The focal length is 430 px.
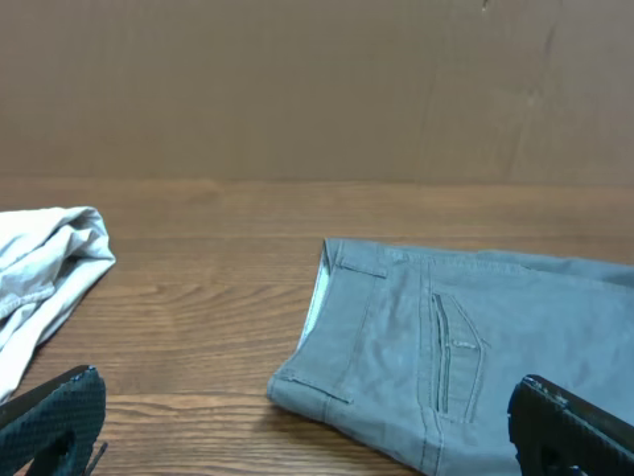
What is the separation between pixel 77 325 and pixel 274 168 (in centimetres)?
33.6

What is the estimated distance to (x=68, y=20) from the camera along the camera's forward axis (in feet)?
1.562

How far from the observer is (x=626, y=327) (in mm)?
376

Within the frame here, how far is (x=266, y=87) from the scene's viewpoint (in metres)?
0.536

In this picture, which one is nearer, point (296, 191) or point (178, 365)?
point (178, 365)

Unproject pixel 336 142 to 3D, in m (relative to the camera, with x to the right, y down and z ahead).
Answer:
(0.026, -0.130, 0.585)

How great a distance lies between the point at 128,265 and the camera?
0.412 meters

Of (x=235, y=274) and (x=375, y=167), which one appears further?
(x=375, y=167)

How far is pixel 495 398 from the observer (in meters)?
0.300

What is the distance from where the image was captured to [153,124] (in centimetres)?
54.8

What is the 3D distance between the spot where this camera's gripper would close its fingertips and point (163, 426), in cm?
21.2

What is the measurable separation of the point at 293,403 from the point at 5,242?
0.256 meters

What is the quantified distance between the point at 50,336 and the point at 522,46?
603 millimetres

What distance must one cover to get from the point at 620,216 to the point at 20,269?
2.228 feet

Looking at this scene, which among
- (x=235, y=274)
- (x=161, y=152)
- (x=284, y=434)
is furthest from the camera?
(x=161, y=152)

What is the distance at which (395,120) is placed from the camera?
0.577m

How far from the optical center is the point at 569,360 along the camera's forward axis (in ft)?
1.110

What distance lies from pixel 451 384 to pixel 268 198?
330 millimetres

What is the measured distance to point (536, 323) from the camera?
0.374 m

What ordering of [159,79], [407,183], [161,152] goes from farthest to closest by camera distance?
1. [407,183]
2. [161,152]
3. [159,79]

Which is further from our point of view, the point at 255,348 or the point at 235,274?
the point at 235,274

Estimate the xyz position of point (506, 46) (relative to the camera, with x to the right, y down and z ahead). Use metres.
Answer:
(0.238, -0.240, 0.541)

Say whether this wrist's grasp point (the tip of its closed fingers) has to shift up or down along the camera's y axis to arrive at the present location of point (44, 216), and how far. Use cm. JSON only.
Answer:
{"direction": "up", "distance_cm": 5.3}

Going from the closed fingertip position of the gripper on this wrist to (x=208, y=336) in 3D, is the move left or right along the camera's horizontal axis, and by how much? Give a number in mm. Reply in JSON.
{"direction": "left", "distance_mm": 83}

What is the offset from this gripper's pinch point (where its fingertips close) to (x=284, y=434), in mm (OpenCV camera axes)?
(-18, 89, 172)

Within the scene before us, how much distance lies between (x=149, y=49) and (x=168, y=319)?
33.4 cm

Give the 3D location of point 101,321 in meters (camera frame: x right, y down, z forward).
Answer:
(-0.174, 0.068, 0.341)
